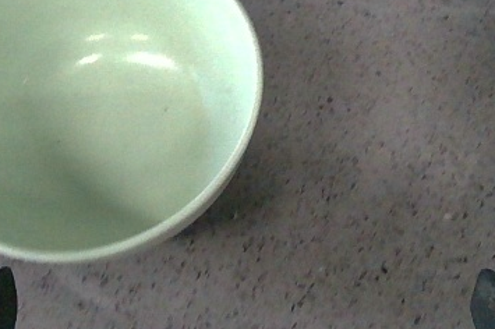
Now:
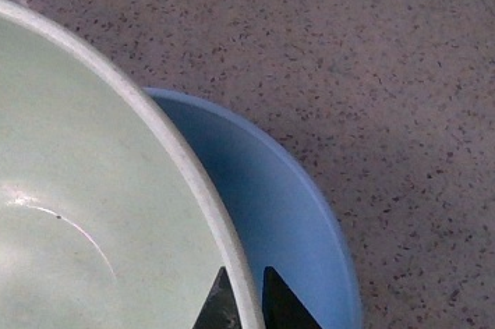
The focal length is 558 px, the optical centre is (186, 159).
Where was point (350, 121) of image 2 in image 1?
out of view
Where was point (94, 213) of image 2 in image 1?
out of view
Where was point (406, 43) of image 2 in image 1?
out of view
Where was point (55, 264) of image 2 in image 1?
out of view
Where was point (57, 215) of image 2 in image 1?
out of view
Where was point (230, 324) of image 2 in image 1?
on the gripper
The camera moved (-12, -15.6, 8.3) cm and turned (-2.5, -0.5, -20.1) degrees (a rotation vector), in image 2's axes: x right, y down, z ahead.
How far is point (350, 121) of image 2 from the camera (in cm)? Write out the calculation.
Same point in image 1: out of view, so can't triangulate
Depth: about 23.8 cm
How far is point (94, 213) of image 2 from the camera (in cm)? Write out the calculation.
Same point in image 1: out of view, so can't triangulate
Depth: about 13.5 cm
